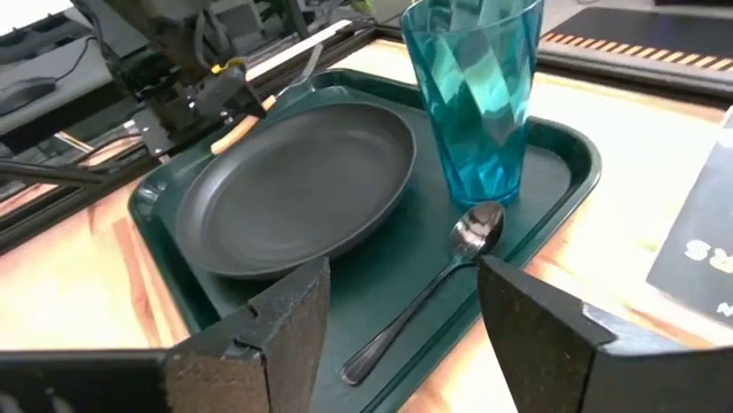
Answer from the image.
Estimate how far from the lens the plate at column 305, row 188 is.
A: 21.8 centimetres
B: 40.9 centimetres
B
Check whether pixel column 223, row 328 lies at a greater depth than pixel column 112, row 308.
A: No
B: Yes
A
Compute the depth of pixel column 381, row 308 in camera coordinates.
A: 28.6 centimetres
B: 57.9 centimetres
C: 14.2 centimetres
A
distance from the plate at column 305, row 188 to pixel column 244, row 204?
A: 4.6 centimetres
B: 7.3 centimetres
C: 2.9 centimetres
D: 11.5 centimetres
B
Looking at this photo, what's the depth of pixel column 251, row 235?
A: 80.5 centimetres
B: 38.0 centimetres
B
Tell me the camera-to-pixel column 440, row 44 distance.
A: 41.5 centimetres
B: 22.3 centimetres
B
